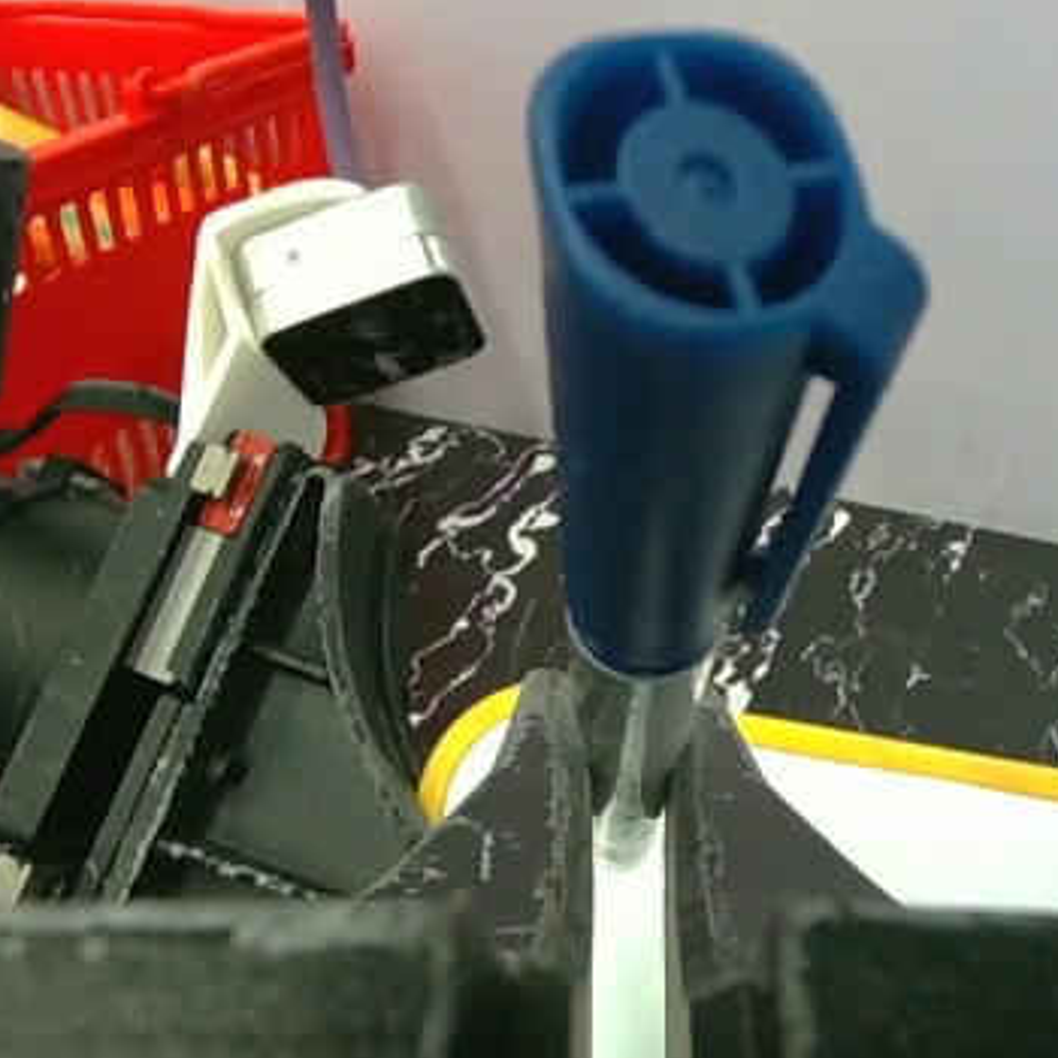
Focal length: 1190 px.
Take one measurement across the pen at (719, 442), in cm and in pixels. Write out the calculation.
Real size ≈ 1.6 cm
Edges: (557, 455), (862, 431)
Apparent size = sqrt((862 - 557)^2 + (455 - 431)^2) = 306 px
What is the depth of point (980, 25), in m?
0.489
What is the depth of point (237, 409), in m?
0.233
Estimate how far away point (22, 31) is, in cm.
64.8
